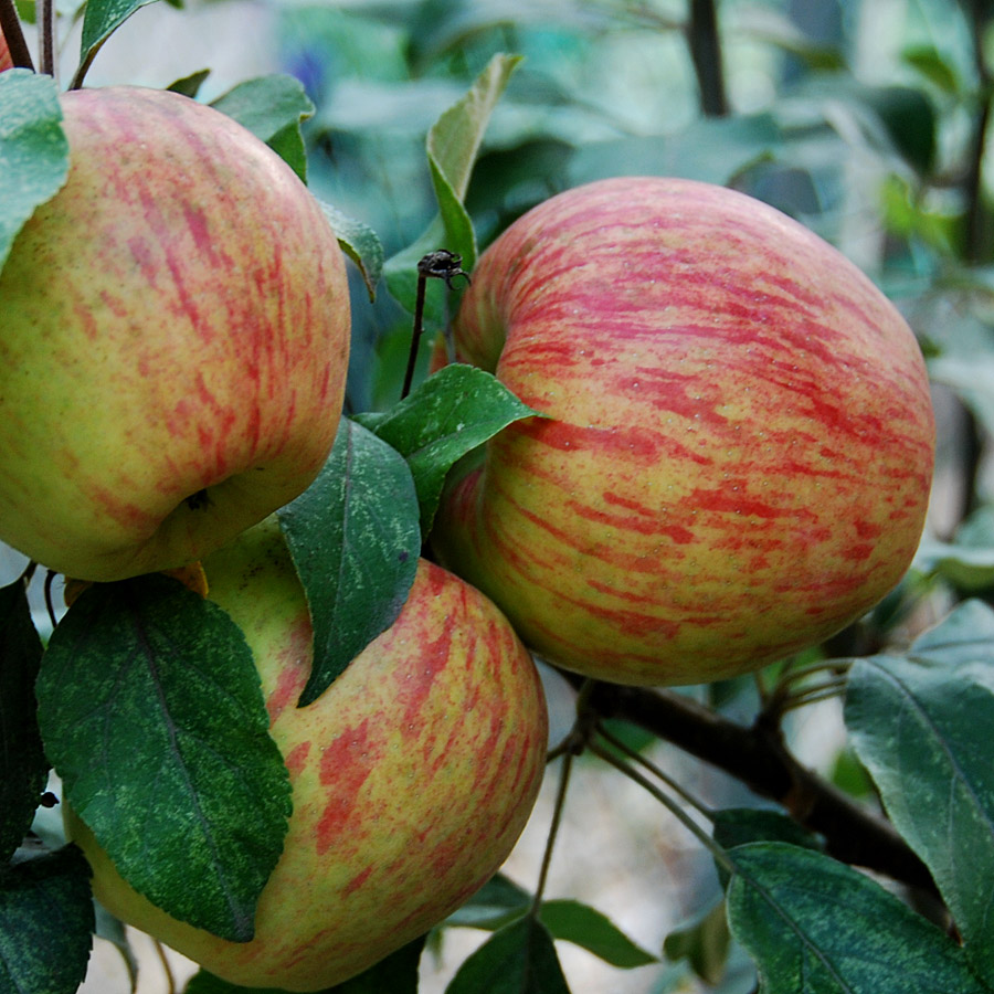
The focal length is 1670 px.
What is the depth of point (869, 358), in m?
0.270
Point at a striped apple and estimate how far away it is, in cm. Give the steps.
Position in the image: (685, 434)
Opposite edges: (636, 178), (733, 673)
Apparent span = sqrt((733 - 636)^2 + (673 - 178)^2) = 504 px
Physical span ≈ 8.0 cm
Depth = focal length * physical span / apparent span = 1670 * 8.0 / 504 = 26.5 cm
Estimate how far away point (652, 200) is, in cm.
27.8
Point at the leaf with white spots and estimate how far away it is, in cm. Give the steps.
Position in the image: (352, 548)
Opposite edges: (319, 696), (368, 431)
Apparent span = sqrt((368 - 319)^2 + (696 - 431)^2) = 269 px
Physical span ≈ 4.0 cm
Depth = focal length * physical span / apparent span = 1670 * 4.0 / 269 = 24.8 cm
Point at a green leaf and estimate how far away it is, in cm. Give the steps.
Position in the image: (166, 747)
Opposite edges: (106, 584), (239, 939)
Apparent span = sqrt((239 - 106)^2 + (939 - 584)^2) = 379 px
Physical span ≈ 5.5 cm
Depth = focal length * physical span / apparent span = 1670 * 5.5 / 379 = 24.2 cm
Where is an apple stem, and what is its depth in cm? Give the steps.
Position in the image: (426, 271)
Opposite edges: (401, 399), (445, 249)
Apparent span = sqrt((445 - 401)^2 + (399 - 249)^2) = 156 px
Physical span ≈ 2.6 cm
Depth = focal length * physical span / apparent span = 1670 * 2.6 / 156 = 27.8 cm
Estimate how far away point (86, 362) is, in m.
0.214
